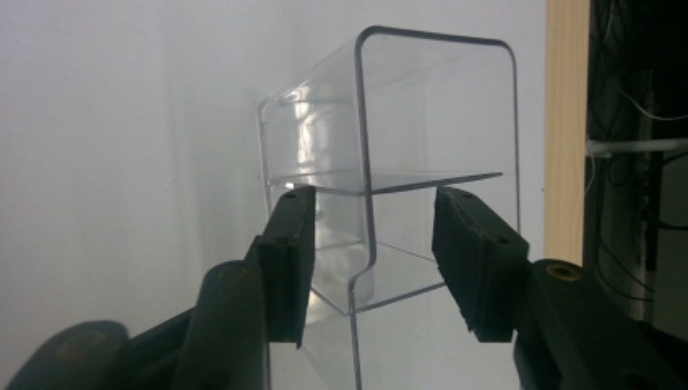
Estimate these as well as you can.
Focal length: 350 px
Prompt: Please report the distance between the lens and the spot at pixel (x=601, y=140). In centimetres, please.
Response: It's about 140.1 cm away.

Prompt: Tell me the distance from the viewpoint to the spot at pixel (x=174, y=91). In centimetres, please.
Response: About 16.1 cm.

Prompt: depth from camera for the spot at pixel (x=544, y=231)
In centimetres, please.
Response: It's about 29.5 cm away.

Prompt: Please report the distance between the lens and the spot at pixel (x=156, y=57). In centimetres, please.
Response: About 15.7 cm from the camera.

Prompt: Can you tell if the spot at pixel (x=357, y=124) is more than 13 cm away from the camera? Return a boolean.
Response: false

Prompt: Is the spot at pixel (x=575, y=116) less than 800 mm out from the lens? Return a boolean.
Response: true

